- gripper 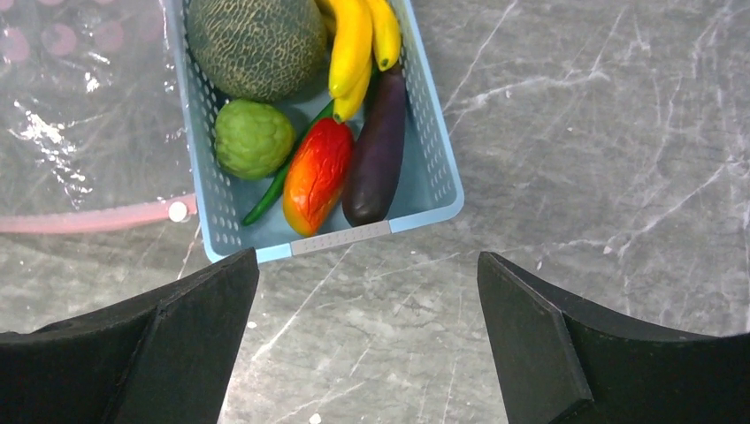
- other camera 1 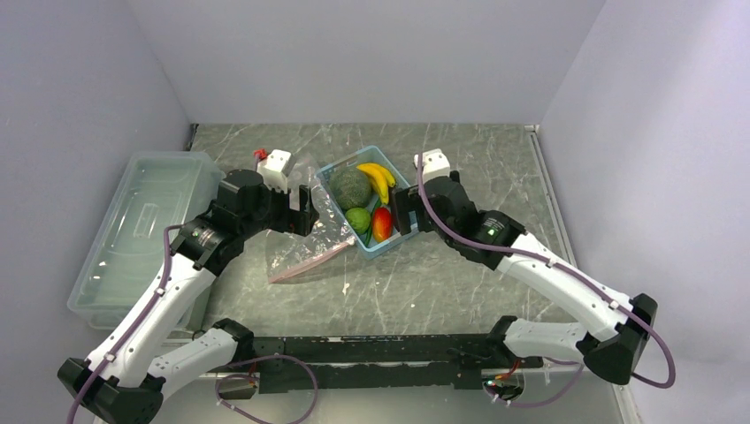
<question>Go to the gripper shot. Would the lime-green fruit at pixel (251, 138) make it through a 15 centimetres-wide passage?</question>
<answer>Yes.</answer>
